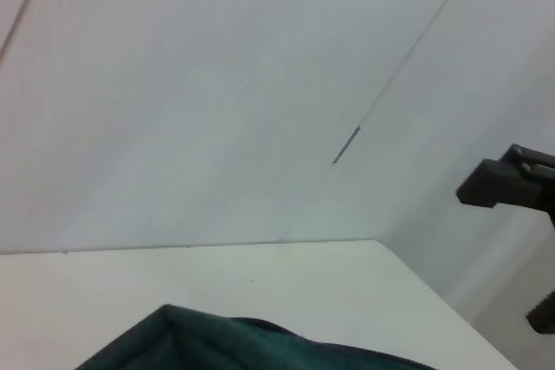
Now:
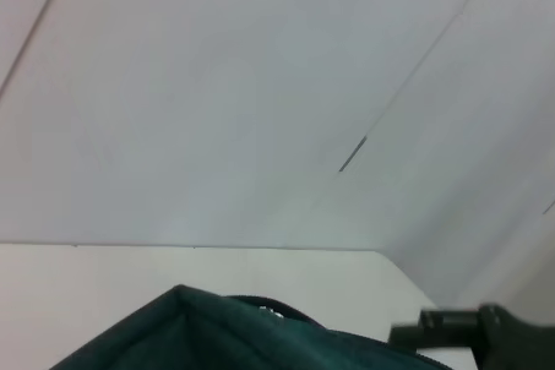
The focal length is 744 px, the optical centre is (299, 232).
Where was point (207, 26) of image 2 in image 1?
[192, 24]
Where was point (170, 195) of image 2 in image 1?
[162, 196]
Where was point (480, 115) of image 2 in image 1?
[474, 99]
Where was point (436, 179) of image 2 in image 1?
[431, 165]
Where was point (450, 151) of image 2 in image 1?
[444, 136]
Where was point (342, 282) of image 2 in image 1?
[340, 274]
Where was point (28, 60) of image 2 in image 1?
[8, 68]
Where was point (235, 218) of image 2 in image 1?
[229, 215]
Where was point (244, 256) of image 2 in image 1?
[239, 253]
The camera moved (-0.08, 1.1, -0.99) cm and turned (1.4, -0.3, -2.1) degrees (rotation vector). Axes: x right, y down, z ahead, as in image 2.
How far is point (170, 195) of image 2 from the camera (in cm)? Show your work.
Same point in image 1: (162, 196)
Lens distortion: small
With the camera's turn undone = (162, 196) rotated by (-1.4, 0.3, 2.1) degrees = (167, 209)
Parallax in y = 209 − 195 = 14 px
Pixels from centre = 209 − 232 = -23 px
Depth = (focal length × move down − pixels from centre × move ahead) ÷ parallax = (744 × 1.1 − (-23) × (-0.99)) ÷ 14 = (818.4 − 22.77) ÷ 14 = 795.63 ÷ 14 = 56.8 cm
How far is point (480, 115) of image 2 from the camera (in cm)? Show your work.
Same point in image 1: (474, 99)
Lens distortion: small
With the camera's turn undone = (474, 99) rotated by (-1.4, 0.3, 2.1) degrees = (482, 124)
Parallax in y = 124 − 115 = 9 px, too small to triangulate
Depth by eye ≈ 83.4 cm
